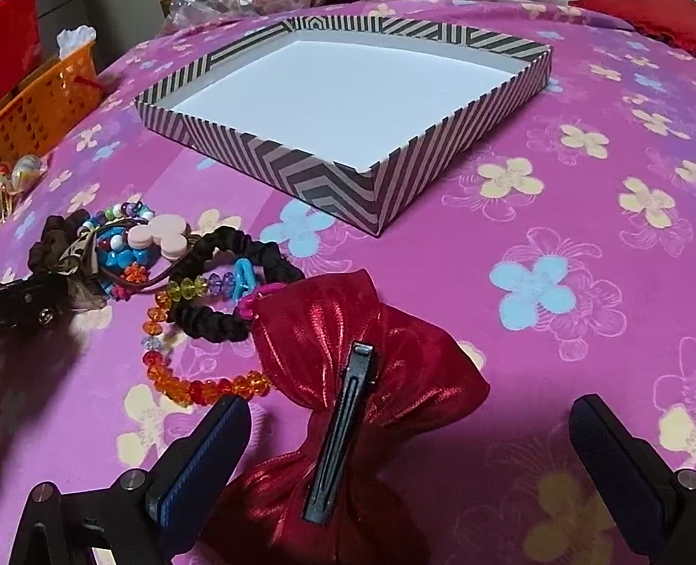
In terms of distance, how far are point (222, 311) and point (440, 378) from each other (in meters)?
0.101

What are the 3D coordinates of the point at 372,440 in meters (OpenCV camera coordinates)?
(0.006, 0.047, 0.106)

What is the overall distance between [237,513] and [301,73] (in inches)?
14.13

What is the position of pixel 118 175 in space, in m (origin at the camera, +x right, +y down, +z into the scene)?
(-0.210, -0.096, 0.288)

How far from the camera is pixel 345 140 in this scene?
9.19 inches

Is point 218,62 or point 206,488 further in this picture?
point 218,62

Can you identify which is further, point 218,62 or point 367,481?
point 218,62

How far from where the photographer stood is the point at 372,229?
0.560 feet

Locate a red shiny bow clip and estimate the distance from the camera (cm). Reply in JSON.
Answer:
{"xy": [352, 407], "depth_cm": 10.2}

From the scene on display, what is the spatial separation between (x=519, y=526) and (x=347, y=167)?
0.144 meters

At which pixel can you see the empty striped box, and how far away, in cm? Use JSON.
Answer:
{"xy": [277, 156], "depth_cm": 17.9}

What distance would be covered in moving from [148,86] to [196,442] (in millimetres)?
593

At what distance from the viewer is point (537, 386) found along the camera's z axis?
0.116 metres

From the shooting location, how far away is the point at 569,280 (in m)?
0.140

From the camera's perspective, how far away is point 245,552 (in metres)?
0.088

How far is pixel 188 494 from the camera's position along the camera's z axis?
71mm

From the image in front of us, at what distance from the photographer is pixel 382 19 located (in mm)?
317

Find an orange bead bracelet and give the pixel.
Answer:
[206, 388]

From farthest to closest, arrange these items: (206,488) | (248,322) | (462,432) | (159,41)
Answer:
(159,41)
(248,322)
(462,432)
(206,488)

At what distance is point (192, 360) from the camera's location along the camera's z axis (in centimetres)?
15.2
